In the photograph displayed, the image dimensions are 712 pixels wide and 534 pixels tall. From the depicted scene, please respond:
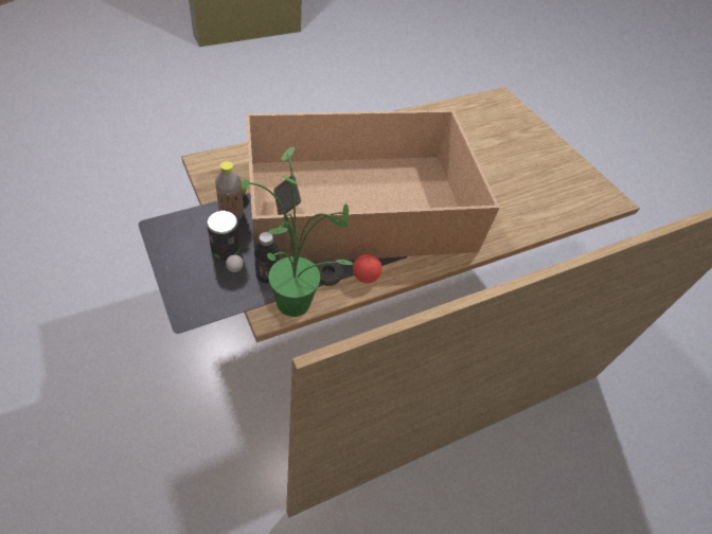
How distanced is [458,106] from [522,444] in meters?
1.188

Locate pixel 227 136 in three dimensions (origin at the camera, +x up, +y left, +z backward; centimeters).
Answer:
(67.6, 66.5, -261.9)

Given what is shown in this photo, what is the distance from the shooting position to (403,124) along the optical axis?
151.6cm

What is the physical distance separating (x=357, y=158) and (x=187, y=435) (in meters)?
1.049

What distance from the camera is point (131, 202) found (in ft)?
7.403

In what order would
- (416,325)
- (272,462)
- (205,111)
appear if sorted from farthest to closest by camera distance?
(205,111) > (272,462) > (416,325)

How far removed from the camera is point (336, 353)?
82.0cm

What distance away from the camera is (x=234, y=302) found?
1216mm

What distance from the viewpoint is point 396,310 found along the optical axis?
205.9cm

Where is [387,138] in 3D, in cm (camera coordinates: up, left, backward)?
(38.5, -9.3, -154.6)

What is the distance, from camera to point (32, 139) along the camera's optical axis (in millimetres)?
2442

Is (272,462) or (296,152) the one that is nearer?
(296,152)

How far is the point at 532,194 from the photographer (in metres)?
1.587

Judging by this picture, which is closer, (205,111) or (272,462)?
(272,462)

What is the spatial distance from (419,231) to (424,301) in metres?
0.847

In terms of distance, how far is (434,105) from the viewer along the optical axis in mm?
1830

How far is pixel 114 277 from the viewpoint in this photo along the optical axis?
6.559 feet

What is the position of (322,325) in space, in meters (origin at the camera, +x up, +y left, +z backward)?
(-0.226, 0.129, -1.974)

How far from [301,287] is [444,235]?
415 mm

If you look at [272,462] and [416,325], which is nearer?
[416,325]

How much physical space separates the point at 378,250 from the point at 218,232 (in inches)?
15.99

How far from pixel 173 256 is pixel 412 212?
1.997 feet

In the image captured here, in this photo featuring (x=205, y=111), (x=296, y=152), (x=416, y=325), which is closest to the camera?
(x=416, y=325)
